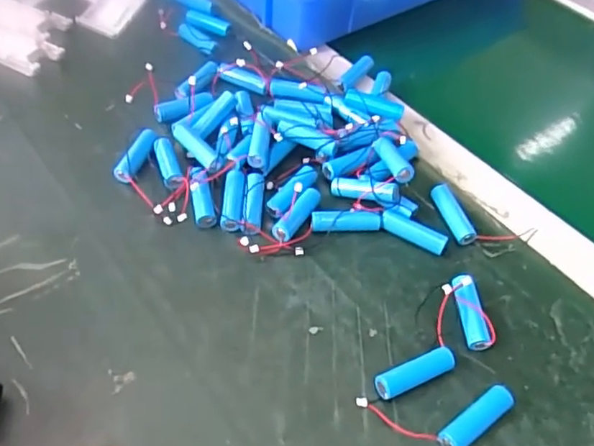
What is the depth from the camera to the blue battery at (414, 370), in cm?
33.2
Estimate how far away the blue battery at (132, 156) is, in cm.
42.5
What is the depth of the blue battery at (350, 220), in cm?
40.4
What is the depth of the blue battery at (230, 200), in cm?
40.7
